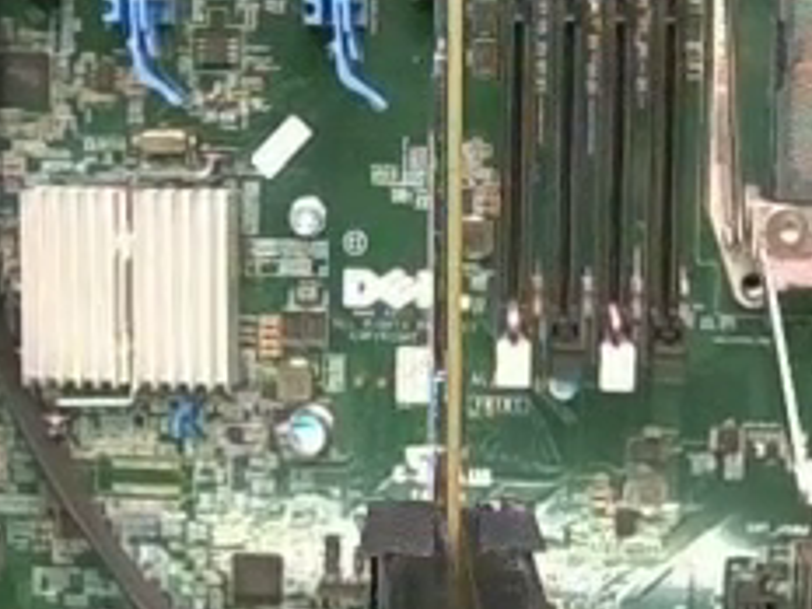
(1) In photo terms, if a rope tied to the silver heatsink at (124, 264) is pulled leftwards, does the silver heatsink move toward the centre or away from the centre?
Solution: away from the centre
(2) Sliding the silver heatsink straight sideways out of the frame, which way is the longer trip, left or right?
Solution: right
